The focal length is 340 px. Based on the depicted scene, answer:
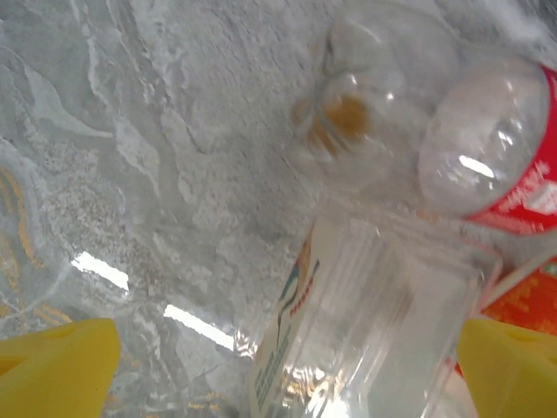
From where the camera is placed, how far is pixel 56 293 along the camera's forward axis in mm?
140

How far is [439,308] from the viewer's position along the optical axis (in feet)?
0.573

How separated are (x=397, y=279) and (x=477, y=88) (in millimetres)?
96

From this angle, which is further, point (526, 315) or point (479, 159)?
point (526, 315)

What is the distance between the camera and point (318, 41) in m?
0.145

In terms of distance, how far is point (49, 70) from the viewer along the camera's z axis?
12.9cm

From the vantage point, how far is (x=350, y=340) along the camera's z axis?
168 mm

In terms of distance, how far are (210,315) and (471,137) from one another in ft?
0.409

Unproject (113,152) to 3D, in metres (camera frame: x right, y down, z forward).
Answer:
(-0.068, -0.023, 0.137)

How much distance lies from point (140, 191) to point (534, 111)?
0.467ft

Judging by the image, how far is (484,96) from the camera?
4.12 inches

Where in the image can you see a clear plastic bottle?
(383, 113)

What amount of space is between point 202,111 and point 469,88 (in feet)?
0.321

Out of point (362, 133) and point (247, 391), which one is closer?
point (362, 133)

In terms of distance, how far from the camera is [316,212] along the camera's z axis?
156 millimetres

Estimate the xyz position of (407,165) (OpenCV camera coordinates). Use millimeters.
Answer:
(40, -14, 110)

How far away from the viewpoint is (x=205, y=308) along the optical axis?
152 millimetres

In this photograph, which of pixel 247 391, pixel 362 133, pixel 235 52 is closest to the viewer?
pixel 362 133
